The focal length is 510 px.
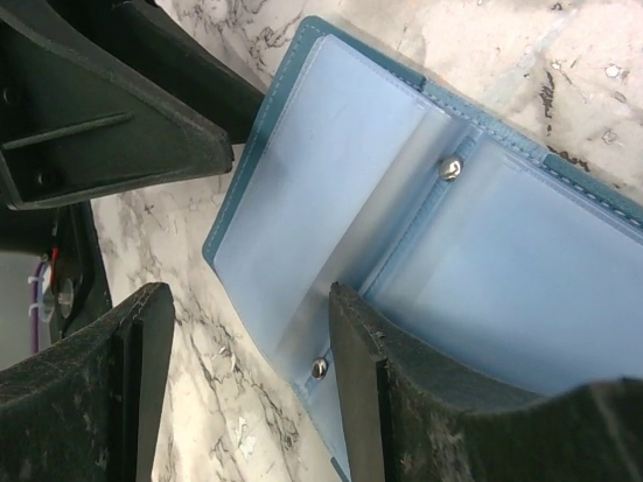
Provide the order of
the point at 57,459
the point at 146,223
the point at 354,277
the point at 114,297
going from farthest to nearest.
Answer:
the point at 114,297, the point at 146,223, the point at 354,277, the point at 57,459

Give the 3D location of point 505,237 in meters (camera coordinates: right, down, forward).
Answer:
(0.040, -0.001, 0.116)

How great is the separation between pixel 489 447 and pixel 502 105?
0.320 ft

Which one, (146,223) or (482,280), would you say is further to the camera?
(146,223)

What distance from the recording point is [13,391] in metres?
0.068

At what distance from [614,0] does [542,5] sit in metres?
0.016

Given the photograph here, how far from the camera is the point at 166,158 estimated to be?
0.526 feet

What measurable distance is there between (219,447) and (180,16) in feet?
0.765

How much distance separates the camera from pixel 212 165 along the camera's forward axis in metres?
0.158

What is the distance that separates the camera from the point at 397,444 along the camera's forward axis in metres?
0.071

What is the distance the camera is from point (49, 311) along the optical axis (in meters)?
0.434

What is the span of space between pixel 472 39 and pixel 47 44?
124 mm

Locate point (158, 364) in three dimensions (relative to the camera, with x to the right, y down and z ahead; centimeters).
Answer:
(-4.1, 3.1, 12.4)

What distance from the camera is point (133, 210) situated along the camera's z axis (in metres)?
0.308

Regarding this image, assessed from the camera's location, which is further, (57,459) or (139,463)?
(139,463)

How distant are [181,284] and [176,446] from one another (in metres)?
0.076

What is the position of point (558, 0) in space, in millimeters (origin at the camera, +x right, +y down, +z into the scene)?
(53, -54, 118)

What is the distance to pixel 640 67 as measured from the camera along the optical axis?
4.14 inches

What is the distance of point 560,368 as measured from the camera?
0.343ft

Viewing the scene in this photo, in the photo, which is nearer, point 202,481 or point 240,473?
point 240,473

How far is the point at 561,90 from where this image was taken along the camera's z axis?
0.381ft

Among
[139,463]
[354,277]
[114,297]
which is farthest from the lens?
[114,297]

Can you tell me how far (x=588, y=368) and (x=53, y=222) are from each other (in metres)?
0.406
